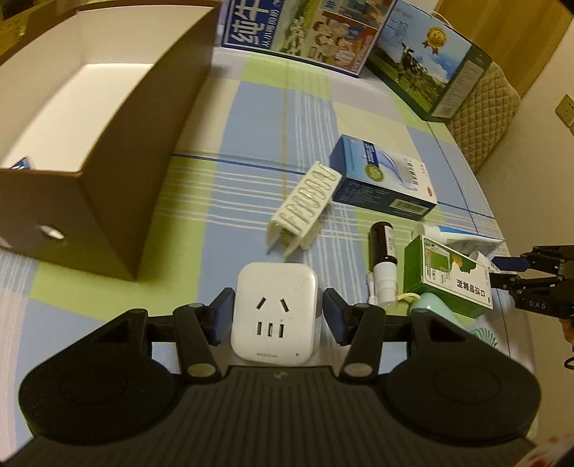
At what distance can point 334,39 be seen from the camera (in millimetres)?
400

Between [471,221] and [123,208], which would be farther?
[471,221]

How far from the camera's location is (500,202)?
723mm

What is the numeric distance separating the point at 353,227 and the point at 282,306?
0.510 ft

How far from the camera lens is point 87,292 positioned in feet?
0.529

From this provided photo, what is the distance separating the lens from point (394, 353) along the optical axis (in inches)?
7.85

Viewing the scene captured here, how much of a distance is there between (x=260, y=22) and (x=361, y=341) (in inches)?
19.74

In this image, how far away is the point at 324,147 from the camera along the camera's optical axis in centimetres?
31.8

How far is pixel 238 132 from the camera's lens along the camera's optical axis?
0.293 meters

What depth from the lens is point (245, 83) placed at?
0.354 meters

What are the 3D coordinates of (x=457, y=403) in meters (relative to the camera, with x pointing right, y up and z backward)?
(0.039, -0.039, -0.040)

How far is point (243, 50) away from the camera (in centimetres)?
41.9

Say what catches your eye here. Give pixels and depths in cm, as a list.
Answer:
- big blue carton (298, 32): 39.1 cm
- white power cube (274, 312): 13.2 cm

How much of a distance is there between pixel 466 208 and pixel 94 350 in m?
0.456

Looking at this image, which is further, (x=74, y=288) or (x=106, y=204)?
(x=74, y=288)

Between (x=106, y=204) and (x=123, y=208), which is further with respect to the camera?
(x=123, y=208)

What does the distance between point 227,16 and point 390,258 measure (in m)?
0.460

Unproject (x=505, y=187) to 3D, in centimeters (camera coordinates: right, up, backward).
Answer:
(80.2, 14.5, -70.1)
